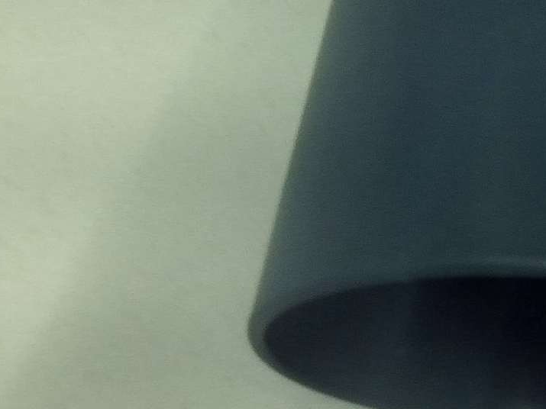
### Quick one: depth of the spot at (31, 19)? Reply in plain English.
The camera sees the spot at (31, 19) at a depth of 0.152 metres.

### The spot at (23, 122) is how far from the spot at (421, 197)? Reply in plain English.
The estimated distance from the spot at (23, 122) to the spot at (421, 197) is 0.082 metres.

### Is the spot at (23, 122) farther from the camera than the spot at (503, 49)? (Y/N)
Y

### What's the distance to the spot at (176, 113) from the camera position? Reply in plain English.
The scene depth at the spot at (176, 113) is 0.165 metres.

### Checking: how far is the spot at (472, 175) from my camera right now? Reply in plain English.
The spot at (472, 175) sits 0.090 metres from the camera.

